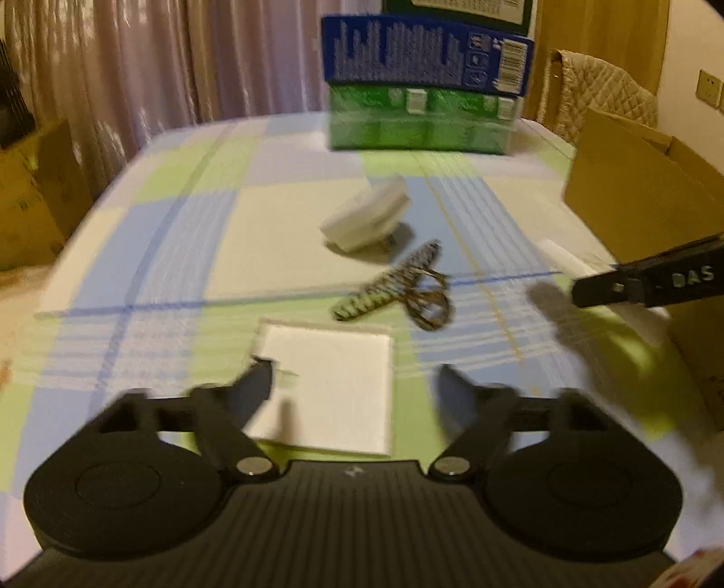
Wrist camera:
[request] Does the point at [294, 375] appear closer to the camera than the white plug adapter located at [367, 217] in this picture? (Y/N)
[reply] Y
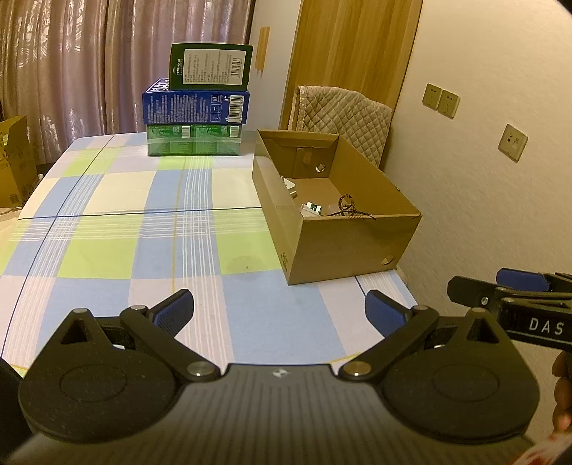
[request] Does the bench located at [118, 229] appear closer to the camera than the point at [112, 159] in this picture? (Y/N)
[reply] Y
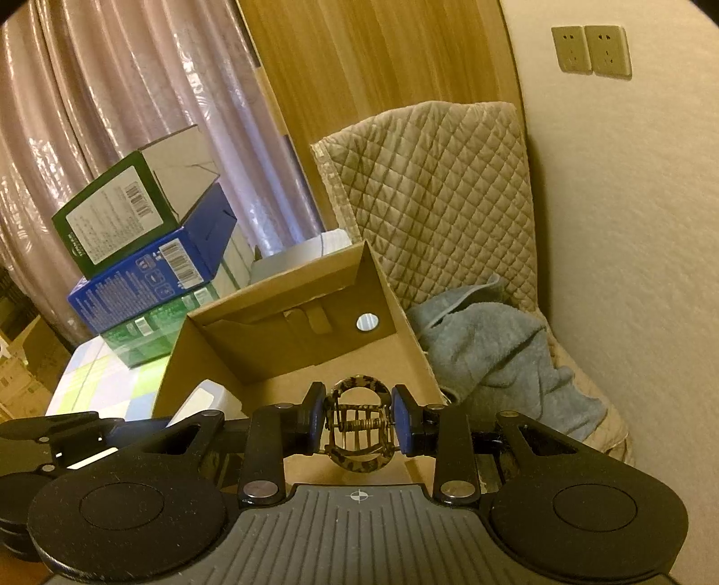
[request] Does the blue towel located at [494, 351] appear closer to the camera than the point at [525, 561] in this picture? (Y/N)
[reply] N
